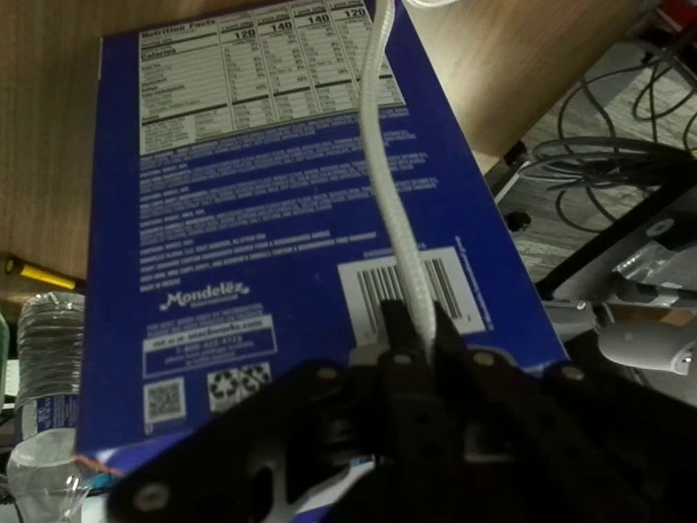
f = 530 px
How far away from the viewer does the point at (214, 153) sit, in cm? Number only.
21
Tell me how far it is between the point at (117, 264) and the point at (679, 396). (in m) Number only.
0.43
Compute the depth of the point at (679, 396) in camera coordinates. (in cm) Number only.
42
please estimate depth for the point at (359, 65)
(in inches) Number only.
9
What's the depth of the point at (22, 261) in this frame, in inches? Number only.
16
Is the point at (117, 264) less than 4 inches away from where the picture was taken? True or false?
false
